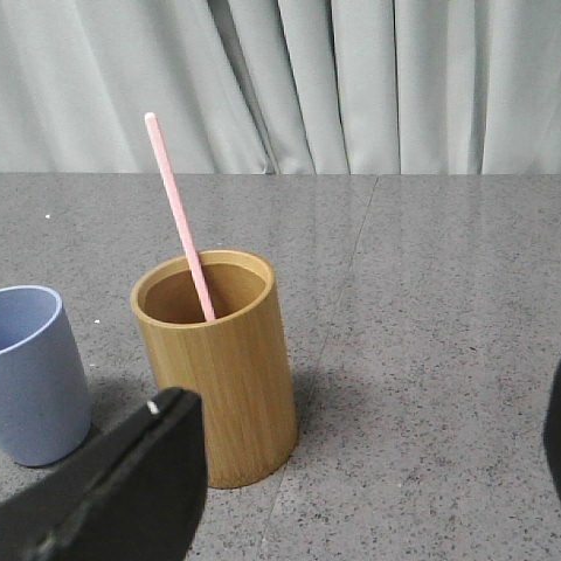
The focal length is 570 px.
> Which is horizontally closer to the right edge of the image, the smooth periwinkle-blue cup at (40,400) or the pale pink chopstick at (151,123)?
The pale pink chopstick
> Suppose the image is mirrored across its horizontal midline. Is the smooth periwinkle-blue cup at (40,400) then right or left of centre?
Left
> In an image editor, if I drag the gripper horizontally until it overlaps the pale pink chopstick at (151,123), which direction, right or left, do I drag?
Left
